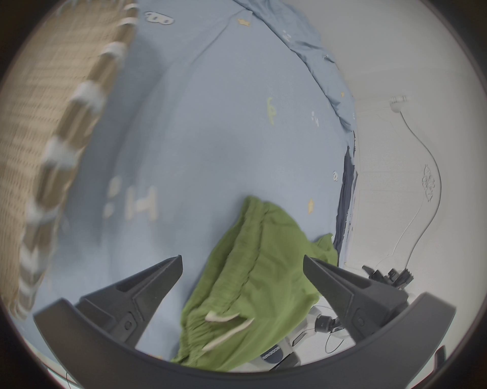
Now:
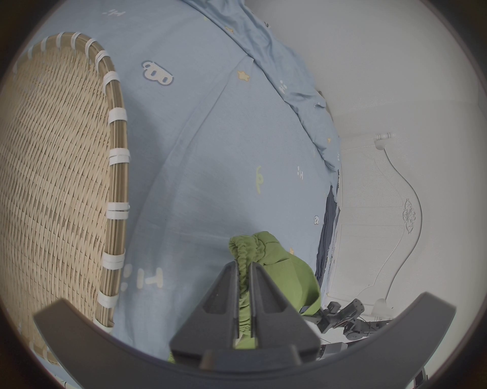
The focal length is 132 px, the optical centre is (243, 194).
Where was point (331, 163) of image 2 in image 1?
[347, 121]
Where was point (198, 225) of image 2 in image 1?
[204, 141]
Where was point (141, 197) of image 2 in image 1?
[138, 106]
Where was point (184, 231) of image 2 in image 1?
[186, 145]
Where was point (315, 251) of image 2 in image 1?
[335, 212]
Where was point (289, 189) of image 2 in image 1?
[305, 132]
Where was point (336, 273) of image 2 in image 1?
[355, 241]
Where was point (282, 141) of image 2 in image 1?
[293, 83]
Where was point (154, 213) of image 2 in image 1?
[151, 121]
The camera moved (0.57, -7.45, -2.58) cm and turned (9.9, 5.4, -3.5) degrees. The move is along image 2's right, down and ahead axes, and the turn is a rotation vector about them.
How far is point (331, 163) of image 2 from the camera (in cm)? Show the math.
Match in image 1: (347, 121)
Lens distortion: too large to triangulate
Estimated depth ≈ 64.5 cm
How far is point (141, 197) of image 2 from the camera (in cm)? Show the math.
Match in image 1: (138, 106)
Lens distortion: too large to triangulate
Estimated depth ≈ 11.4 cm
